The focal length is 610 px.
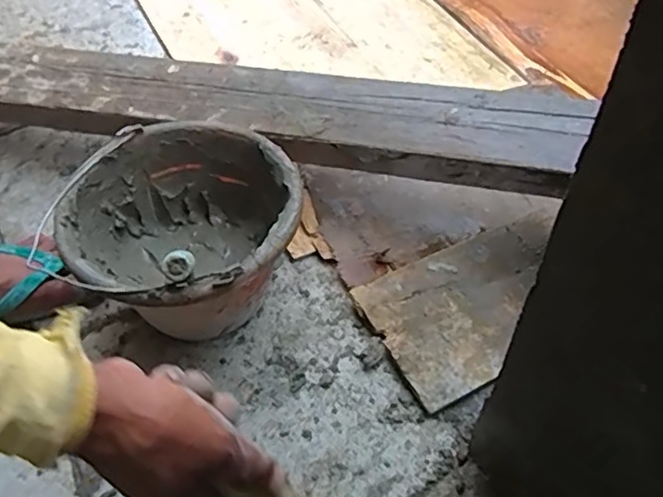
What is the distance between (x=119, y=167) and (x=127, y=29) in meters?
0.515

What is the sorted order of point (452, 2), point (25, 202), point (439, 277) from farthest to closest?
point (452, 2) > point (25, 202) > point (439, 277)

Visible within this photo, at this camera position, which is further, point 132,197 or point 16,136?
point 16,136

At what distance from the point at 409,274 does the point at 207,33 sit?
0.596m

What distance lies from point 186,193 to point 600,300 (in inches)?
21.32

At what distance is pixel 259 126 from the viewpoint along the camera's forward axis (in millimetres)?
719

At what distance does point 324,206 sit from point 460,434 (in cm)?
33.2

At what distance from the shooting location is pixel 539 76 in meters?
1.045

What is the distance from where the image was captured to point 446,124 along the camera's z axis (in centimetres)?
69.6

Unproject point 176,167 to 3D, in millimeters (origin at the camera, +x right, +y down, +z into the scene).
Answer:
(-185, -96, 724)

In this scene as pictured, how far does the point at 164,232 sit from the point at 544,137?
0.459 m

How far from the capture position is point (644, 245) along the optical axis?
28.1cm

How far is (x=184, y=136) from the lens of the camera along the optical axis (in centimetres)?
69.8

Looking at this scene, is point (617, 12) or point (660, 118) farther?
point (617, 12)

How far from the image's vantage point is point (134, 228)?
2.374 ft

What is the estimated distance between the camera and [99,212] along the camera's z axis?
674mm

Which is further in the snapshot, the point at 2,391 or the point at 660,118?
the point at 2,391

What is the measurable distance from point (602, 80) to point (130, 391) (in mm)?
963

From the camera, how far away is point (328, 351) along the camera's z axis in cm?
69.9

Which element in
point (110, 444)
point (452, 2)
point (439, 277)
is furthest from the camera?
point (452, 2)

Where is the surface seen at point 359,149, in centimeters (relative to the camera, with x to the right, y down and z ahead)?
(3.2, -11.4, 70.1)

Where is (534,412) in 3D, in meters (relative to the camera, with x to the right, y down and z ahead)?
(0.140, 0.113, 0.420)

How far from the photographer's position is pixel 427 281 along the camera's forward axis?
2.418 ft
